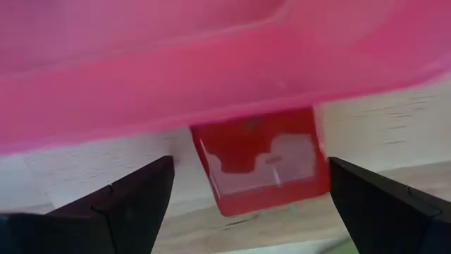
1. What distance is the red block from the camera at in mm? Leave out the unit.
86
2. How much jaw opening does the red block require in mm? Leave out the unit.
45
